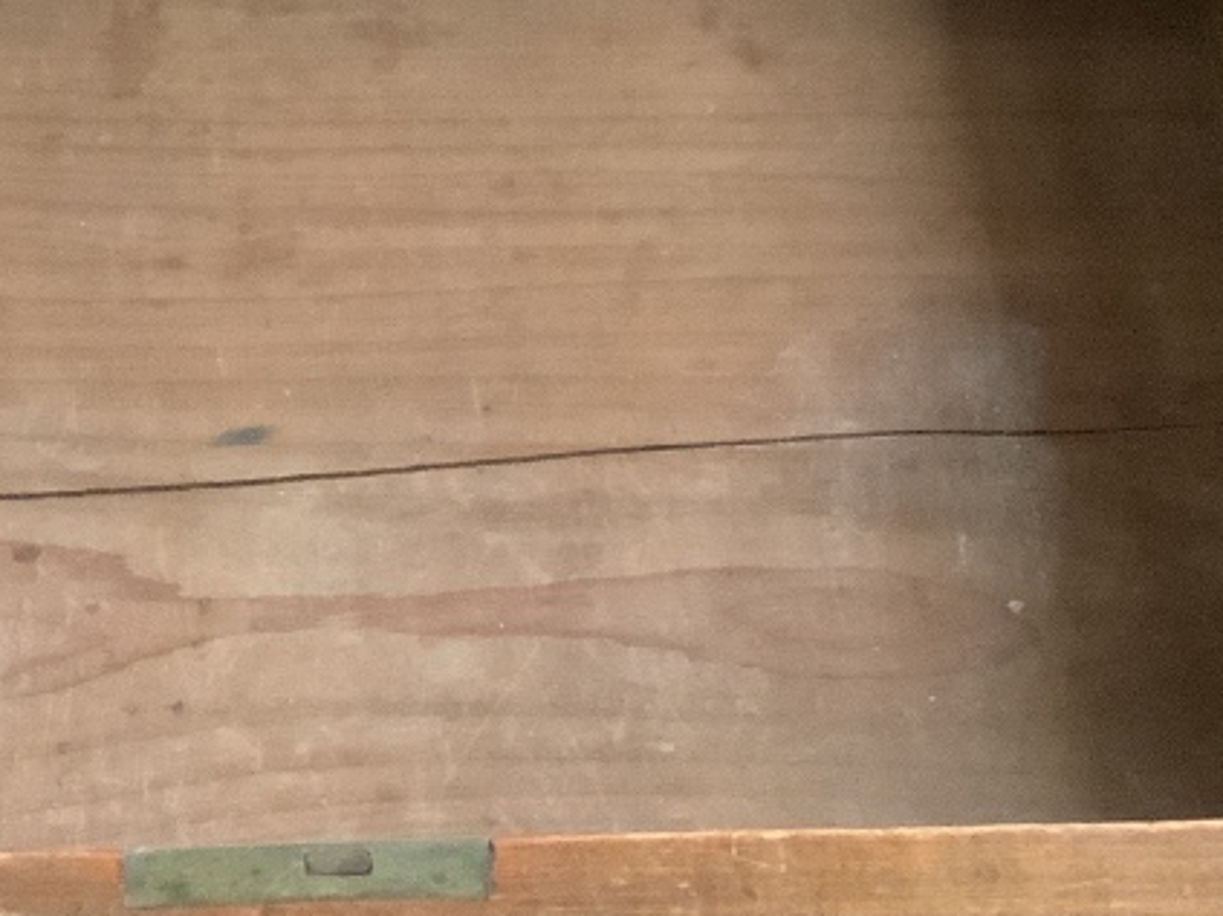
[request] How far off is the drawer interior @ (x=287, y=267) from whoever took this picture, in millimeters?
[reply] 734
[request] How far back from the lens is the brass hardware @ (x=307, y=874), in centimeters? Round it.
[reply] 55
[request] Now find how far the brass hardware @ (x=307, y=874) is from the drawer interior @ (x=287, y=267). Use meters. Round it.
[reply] 0.21
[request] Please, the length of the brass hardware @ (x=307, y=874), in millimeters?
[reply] 63
